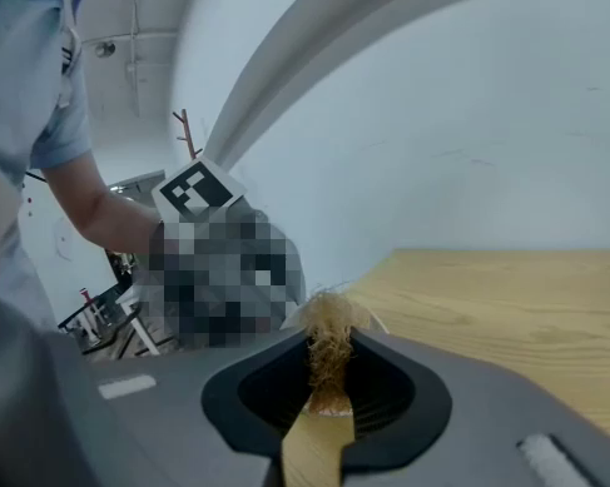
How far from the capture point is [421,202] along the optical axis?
0.428 metres

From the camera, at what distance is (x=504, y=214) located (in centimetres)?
28.1

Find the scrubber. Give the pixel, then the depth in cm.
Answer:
(330, 338), 9.0 cm

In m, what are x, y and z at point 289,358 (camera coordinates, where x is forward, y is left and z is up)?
(0.077, 0.008, -0.051)

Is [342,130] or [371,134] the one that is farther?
[342,130]

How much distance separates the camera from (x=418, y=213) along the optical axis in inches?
17.54

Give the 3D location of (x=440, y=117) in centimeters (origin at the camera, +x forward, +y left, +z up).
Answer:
(30.6, -29.4, 28.4)

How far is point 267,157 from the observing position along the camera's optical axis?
859 millimetres

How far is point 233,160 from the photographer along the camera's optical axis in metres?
1.157

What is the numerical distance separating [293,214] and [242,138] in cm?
55.4

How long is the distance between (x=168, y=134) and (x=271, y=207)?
269.7 cm

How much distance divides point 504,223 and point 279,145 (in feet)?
2.689

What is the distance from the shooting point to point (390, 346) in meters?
0.076

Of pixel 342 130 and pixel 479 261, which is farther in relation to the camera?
pixel 342 130

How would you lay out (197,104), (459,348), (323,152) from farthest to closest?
(197,104), (323,152), (459,348)

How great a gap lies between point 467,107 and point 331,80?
396mm

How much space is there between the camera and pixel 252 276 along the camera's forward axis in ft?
0.648

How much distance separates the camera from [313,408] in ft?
0.289
